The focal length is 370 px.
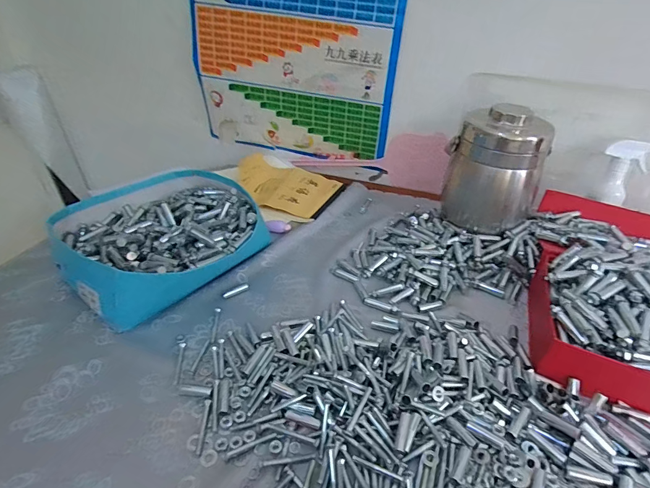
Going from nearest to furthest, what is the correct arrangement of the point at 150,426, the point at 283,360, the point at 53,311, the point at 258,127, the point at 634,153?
the point at 150,426, the point at 283,360, the point at 53,311, the point at 634,153, the point at 258,127

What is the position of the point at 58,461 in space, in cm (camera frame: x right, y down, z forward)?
(-26.1, 21.3, 38.1)

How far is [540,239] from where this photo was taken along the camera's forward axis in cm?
61.3

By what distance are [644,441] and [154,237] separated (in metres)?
0.675

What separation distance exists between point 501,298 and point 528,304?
0.040m

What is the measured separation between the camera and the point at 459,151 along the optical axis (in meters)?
0.645

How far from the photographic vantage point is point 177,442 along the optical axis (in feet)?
1.301

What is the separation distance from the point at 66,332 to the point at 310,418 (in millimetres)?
352

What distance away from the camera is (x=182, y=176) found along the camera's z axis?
0.713m

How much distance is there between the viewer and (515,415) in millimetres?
400

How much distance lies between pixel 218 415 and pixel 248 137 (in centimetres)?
71.0

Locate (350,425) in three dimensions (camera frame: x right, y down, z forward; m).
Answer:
(0.028, 0.187, 0.385)

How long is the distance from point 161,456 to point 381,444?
0.733 feet

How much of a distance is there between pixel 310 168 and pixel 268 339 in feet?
1.839

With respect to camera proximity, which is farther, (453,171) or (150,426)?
(453,171)

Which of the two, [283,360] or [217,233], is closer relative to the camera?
[283,360]

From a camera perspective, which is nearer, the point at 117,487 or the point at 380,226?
the point at 117,487

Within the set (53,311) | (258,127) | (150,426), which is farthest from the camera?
(258,127)

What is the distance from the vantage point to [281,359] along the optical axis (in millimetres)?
468

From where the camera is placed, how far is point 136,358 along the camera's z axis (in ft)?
1.574

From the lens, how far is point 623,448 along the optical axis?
0.367 meters

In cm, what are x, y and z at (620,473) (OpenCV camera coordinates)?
(28.3, 21.9, 34.0)

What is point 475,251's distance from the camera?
63.7 cm
